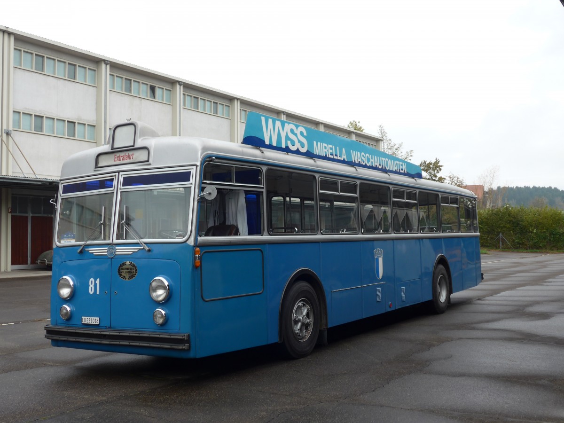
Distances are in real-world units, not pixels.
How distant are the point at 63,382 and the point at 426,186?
329 inches

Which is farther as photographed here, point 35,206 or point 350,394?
point 35,206

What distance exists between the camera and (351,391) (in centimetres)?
629

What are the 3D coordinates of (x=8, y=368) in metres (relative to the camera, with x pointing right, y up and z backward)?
(-3.53, -2.02, -7.71)

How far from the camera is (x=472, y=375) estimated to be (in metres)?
7.01

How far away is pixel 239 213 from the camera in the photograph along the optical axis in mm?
7152

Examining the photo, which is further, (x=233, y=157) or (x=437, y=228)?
(x=437, y=228)

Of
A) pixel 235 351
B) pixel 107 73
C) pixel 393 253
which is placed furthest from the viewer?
pixel 107 73

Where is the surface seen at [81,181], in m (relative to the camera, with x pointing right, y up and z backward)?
(-2.52, 0.38, -7.53)

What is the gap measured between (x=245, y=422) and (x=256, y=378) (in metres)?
1.76

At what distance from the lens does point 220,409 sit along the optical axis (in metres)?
5.64

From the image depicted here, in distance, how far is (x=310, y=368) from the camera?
7.43 metres

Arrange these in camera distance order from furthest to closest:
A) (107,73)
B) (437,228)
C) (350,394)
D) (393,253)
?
(107,73)
(437,228)
(393,253)
(350,394)

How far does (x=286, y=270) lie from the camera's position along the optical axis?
309 inches

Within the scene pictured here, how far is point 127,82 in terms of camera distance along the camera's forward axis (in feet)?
119

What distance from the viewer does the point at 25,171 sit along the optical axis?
30.1 m

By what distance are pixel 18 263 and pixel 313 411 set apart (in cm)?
2787

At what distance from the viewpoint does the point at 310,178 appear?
8641 millimetres

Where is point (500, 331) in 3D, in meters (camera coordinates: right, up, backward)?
(3.74, -2.04, -10.22)

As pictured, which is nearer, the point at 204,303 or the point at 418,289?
the point at 204,303

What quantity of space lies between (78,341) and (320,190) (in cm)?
393

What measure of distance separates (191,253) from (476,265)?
1060 centimetres

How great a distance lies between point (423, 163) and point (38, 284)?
55175 mm
